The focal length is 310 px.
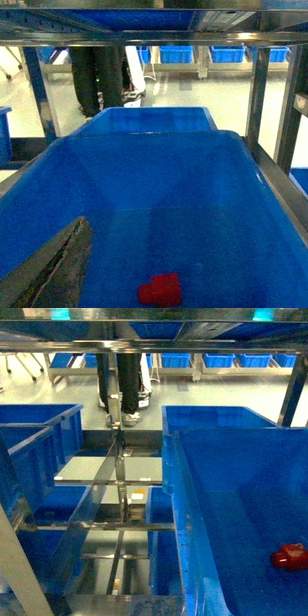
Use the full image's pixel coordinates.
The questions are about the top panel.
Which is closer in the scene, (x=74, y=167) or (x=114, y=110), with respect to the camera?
(x=74, y=167)

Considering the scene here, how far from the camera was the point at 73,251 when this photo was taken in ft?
0.283

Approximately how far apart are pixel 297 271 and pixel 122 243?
1.133 ft

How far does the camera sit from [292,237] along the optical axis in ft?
0.931

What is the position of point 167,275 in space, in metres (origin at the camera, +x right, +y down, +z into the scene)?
(0.019, 0.170, 0.430)

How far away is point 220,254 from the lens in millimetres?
503

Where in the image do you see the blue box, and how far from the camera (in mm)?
(278, 222), 309 mm

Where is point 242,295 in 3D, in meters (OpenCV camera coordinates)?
(0.124, 0.200, 0.423)

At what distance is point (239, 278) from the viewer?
452mm

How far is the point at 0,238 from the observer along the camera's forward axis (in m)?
0.364

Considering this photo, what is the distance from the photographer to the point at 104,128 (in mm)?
946

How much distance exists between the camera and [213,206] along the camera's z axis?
2.045 feet

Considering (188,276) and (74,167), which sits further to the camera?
(74,167)

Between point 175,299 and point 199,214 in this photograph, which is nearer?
point 175,299

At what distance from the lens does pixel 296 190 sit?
25.19 inches

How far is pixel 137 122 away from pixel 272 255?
76.3cm

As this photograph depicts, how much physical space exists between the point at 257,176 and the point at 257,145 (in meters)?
0.543

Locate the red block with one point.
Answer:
(159, 290)

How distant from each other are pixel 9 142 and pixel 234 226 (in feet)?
2.739
